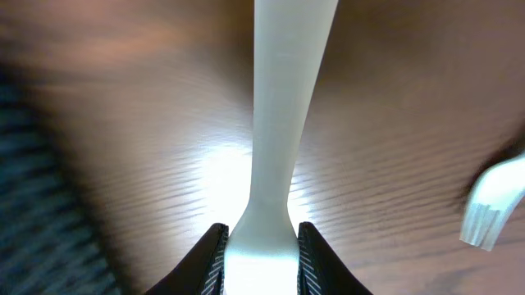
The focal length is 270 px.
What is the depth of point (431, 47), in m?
0.135
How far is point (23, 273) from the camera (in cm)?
12.2
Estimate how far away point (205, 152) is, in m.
0.162
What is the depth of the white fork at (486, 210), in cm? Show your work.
Real span ≈ 6.5 cm
Opposite edges: (468, 242), (520, 154)
Apparent span = √((520 - 468)² + (242 - 154)²) = 102 px
Depth = focal length × real span / apparent span = 270 × 6.5 / 102 = 17.2 cm
